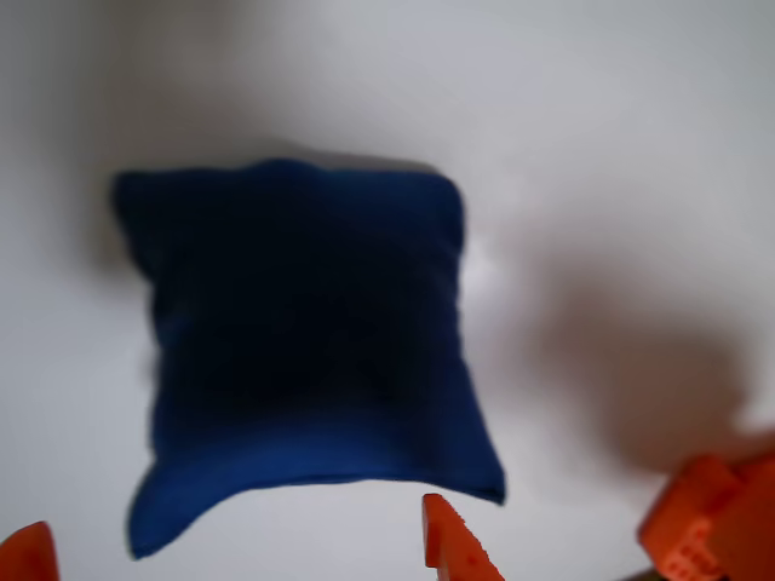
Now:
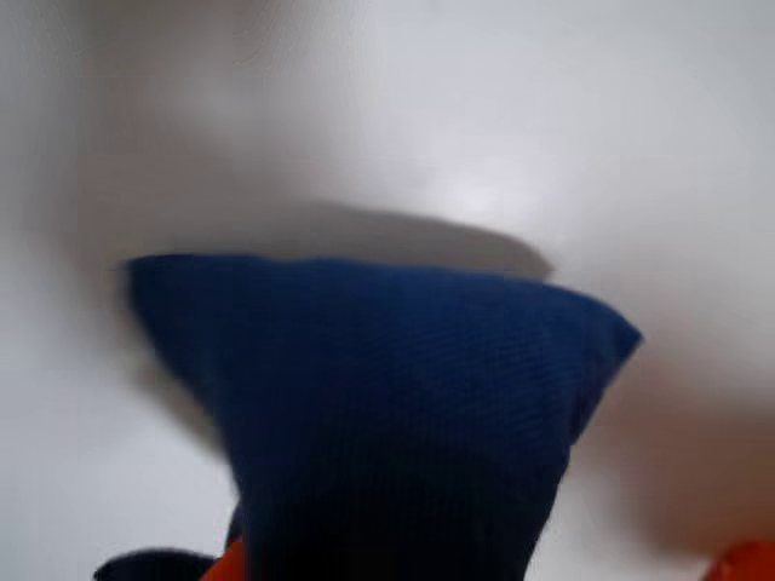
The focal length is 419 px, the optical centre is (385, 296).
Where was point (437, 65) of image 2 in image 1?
[488, 53]
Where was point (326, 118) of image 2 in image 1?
[398, 88]
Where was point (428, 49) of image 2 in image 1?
[482, 39]
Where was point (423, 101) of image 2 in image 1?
[474, 80]
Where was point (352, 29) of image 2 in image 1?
[427, 20]
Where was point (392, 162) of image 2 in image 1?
[446, 128]
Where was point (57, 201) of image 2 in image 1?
[175, 141]
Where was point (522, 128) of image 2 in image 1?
[548, 107]
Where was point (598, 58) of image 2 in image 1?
[609, 57]
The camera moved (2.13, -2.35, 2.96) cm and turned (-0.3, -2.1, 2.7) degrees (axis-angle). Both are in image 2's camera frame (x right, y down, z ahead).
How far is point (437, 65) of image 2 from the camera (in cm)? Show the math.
Same point in image 1: (488, 53)
Lens distortion: small
Without the rotation = (488, 53) rotated by (0.3, 2.1, -2.7) degrees = (493, 43)
Parallax in x = 493 - 437 = 56 px
Pixels from centre = 493 - 385 = 108 px
Depth = (focal length × move right - pixels from centre × move ahead) / parallax = (419 × 2.13 - 108 × 2.96) / 56 = (892.47 - 319.68) / 56 = 572.79 / 56 = 10.2 cm
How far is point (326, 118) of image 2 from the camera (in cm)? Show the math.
Same point in image 1: (398, 88)
Lens distortion: small
Without the rotation = (398, 88) rotated by (0.3, 2.1, -2.7) degrees = (404, 84)
Parallax in x = 404 - 326 = 78 px
Pixels from centre = 404 - 385 = 19 px
Depth = (focal length × move right - pixels from centre × move ahead) / parallax = (419 × 2.13 - 19 × 2.96) / 78 = (892.47 - 56.24) / 78 = 836.23 / 78 = 10.7 cm
